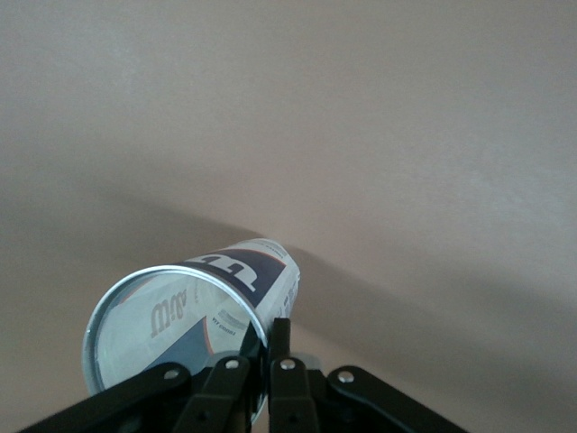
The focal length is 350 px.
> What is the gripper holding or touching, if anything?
A white and blue cup-like container
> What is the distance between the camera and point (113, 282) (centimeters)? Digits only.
38.2
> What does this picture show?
A white and blue printed cup-like container lies on its side on a plain beige surface, next to a black gripper.
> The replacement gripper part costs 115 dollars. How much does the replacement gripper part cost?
The replacement gripper part costs 115 dollars.
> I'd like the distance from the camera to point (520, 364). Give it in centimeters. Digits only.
36.7
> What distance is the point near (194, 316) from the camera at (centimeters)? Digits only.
22.5
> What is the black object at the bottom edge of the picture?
A robotic gripper
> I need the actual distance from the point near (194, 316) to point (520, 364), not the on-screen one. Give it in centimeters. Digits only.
34.9
